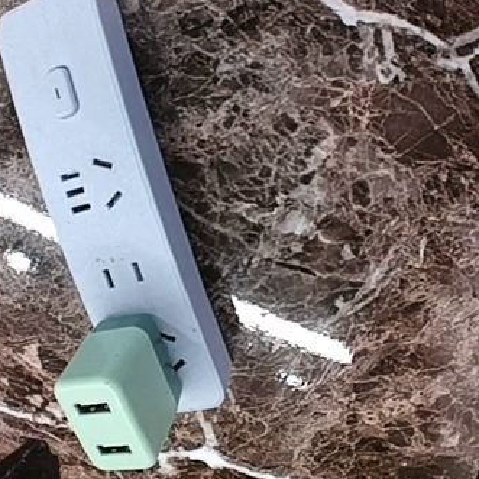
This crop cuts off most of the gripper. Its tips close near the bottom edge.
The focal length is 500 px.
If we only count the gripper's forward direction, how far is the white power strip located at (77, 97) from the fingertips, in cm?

10.3

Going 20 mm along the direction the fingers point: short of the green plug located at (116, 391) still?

Yes

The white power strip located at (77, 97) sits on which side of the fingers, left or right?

left

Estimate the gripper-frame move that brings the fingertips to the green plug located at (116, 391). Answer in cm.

left by 4.7, then down by 2.0, then forward by 4.4

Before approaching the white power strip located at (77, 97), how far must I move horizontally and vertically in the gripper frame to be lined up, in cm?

left by 6.8, then up by 5.8

